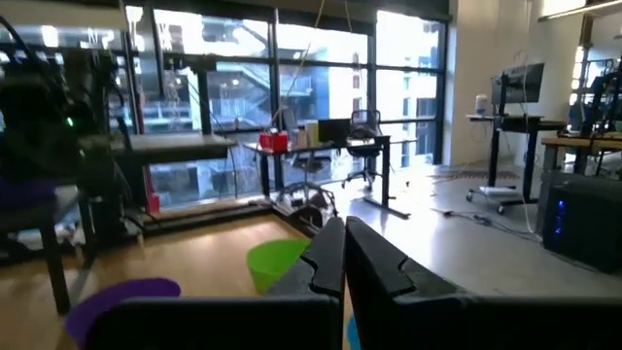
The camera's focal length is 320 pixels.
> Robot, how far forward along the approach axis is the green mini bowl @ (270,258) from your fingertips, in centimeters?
34.9cm
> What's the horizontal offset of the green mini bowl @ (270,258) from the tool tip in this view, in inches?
3.5in left
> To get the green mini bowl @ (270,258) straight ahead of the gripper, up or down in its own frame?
down
